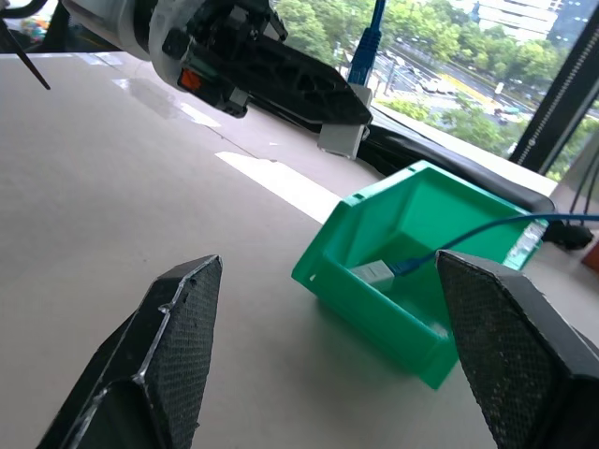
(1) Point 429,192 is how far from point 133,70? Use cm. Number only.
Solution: 52.6
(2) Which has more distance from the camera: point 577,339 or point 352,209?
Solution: point 352,209
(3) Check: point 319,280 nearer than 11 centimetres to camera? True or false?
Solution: False.
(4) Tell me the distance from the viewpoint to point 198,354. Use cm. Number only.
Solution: 8.1
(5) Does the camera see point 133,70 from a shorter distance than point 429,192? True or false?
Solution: False.
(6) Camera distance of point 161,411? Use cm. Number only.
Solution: 6.3
